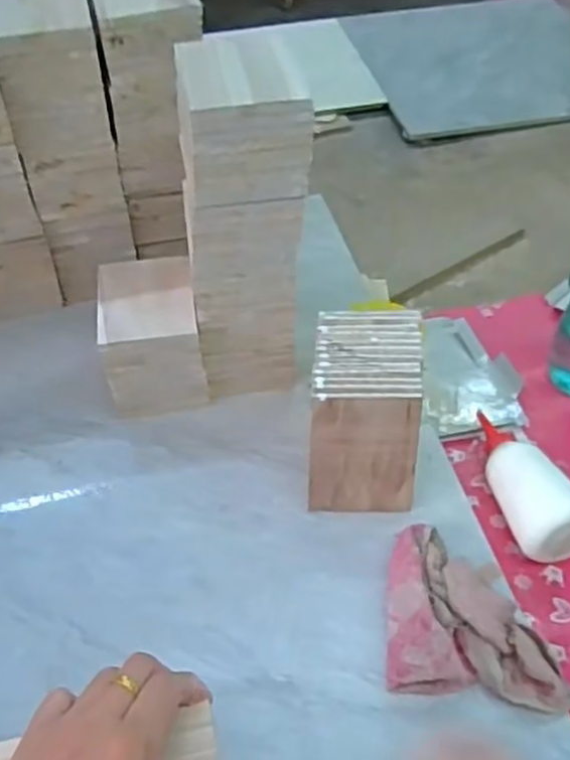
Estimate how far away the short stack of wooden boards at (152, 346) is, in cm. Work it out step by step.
Edge pixels: (136, 260), (160, 414)
Physical size ≈ 15.1 cm
Size in the image = √((160 - 136)² + (414 - 260)²) = 156 px
Focal length ≈ 720 px
Depth = focal length × physical size / size in the image = 720 × 15.1 / 156 = 69.7 cm
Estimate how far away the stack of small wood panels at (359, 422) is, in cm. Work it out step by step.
Edge pixels: (372, 307), (364, 512)
Physical size ≈ 17.7 cm
Size in the image = √((372 - 364)² + (512 - 307)²) = 205 px
Depth = focal length × physical size / size in the image = 720 × 17.7 / 205 = 62.2 cm
